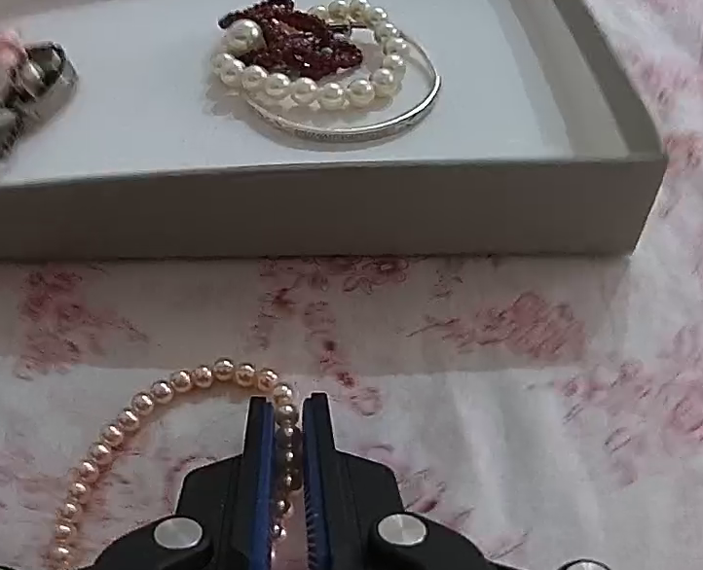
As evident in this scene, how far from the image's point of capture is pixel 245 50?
209 millimetres

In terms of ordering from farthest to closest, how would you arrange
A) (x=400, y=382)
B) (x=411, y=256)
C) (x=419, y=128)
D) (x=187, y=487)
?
(x=419, y=128), (x=411, y=256), (x=400, y=382), (x=187, y=487)

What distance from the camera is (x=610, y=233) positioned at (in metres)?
0.149

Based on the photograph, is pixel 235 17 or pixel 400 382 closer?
pixel 400 382

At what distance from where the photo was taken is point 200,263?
16.3 cm

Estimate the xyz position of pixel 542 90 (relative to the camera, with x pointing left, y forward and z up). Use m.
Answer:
(-0.070, 0.202, 0.069)

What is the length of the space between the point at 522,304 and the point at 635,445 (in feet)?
0.152

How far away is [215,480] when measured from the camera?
93 millimetres

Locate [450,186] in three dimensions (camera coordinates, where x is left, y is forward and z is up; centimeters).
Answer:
(-2.3, 13.5, 2.2)

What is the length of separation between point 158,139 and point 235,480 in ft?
0.462

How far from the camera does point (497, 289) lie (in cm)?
15.3

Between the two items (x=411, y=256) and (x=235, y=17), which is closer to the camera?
(x=411, y=256)

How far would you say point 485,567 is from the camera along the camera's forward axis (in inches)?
2.83

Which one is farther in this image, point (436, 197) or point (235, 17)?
point (235, 17)

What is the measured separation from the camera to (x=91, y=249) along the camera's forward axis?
0.520ft

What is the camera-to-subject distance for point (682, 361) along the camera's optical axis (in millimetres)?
136

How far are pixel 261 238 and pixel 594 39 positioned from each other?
12.5cm

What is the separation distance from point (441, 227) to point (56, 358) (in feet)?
0.348

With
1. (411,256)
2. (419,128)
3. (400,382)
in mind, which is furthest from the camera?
(419,128)

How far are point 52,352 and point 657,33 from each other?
10.70 inches

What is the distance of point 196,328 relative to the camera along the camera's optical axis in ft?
0.492

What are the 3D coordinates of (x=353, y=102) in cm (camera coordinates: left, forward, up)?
(-0.1, 19.5, 6.1)
